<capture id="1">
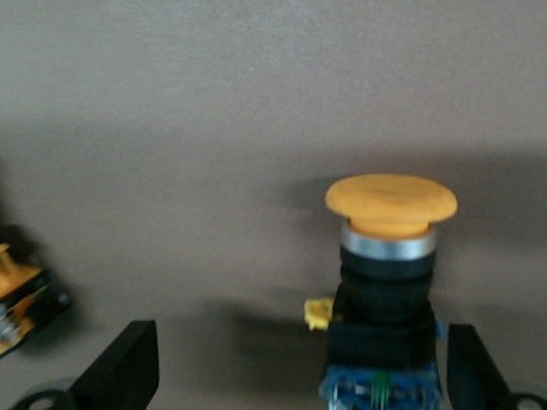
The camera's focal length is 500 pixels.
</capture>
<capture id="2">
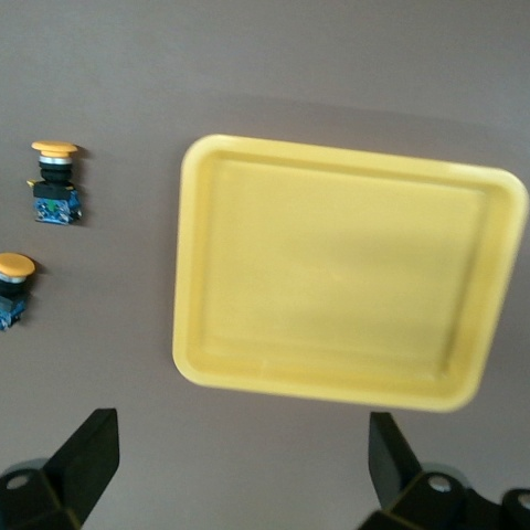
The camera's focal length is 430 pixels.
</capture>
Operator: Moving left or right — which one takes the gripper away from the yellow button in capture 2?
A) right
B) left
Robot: A) right
